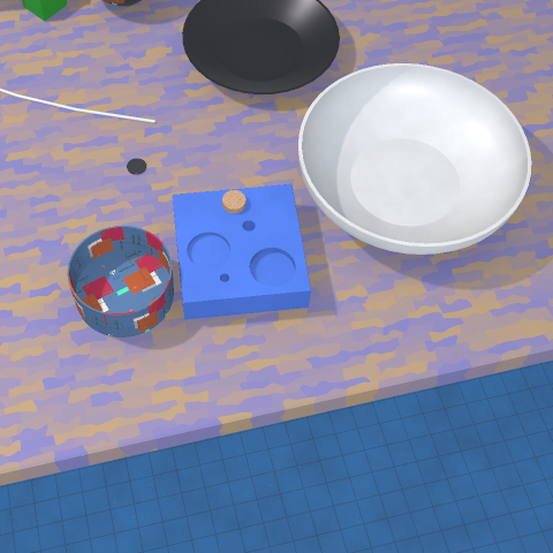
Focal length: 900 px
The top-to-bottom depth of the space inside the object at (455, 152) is 0.05 meters.
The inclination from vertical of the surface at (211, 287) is 90°.
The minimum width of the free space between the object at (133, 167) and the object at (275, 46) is 0.11 meters.
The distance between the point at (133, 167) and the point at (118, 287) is 0.14 meters.
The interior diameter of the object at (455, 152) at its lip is 0.21 meters.
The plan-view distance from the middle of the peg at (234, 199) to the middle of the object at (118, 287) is 0.12 meters.
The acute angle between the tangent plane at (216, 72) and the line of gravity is 59°.
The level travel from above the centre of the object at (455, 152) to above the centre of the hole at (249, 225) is 0.17 meters.
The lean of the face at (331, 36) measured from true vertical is 59°.
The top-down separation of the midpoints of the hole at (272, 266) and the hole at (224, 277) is 0.04 meters.
